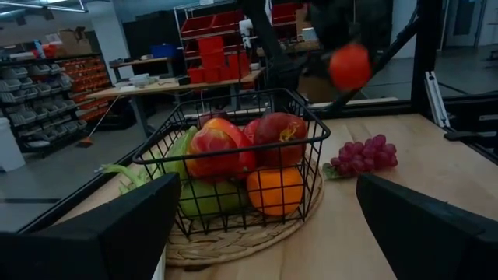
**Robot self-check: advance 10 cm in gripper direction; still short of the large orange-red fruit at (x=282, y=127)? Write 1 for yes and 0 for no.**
1

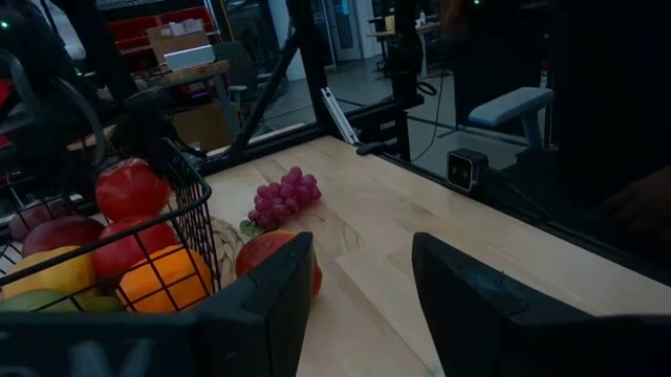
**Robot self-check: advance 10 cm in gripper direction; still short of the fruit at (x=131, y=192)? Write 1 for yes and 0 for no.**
1

